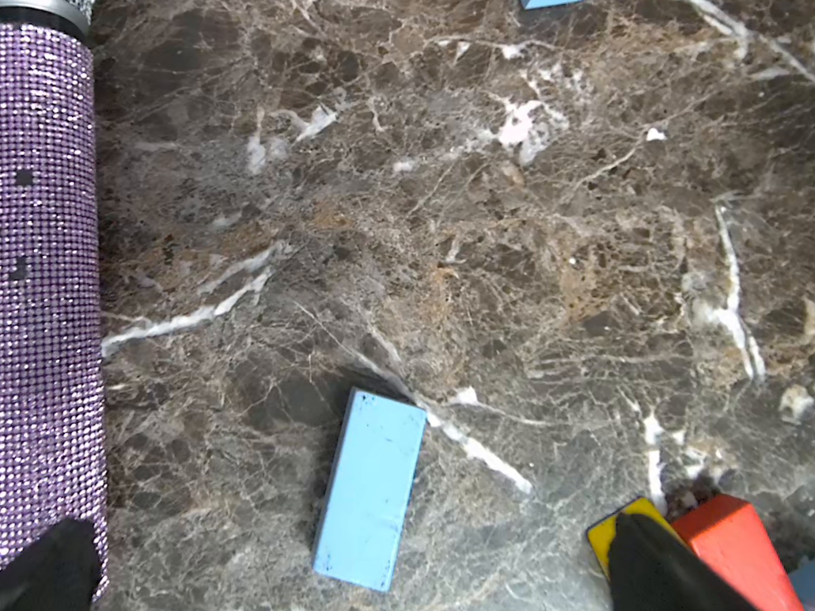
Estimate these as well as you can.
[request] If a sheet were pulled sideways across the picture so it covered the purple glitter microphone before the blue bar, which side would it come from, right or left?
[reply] left
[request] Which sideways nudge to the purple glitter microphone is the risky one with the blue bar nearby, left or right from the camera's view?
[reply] right
